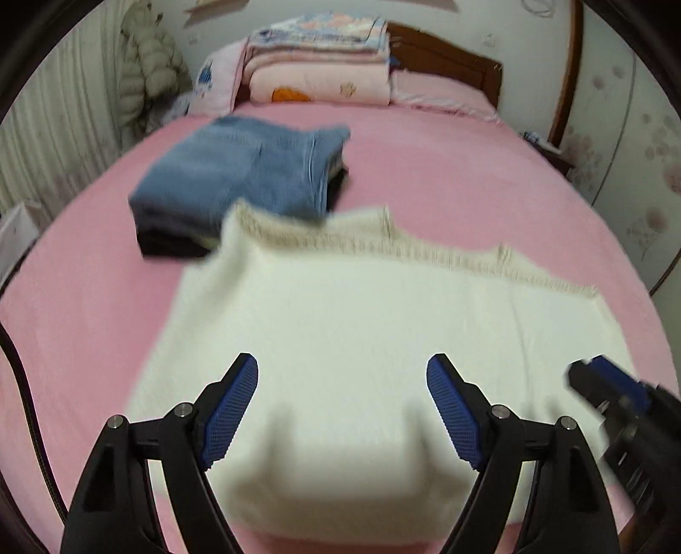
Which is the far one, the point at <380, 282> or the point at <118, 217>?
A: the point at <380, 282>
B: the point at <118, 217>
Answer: B
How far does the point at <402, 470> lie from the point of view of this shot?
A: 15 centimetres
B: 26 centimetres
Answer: A
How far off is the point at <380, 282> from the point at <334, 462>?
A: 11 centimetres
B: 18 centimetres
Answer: B
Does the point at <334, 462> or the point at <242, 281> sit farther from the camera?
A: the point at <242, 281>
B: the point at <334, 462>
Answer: A
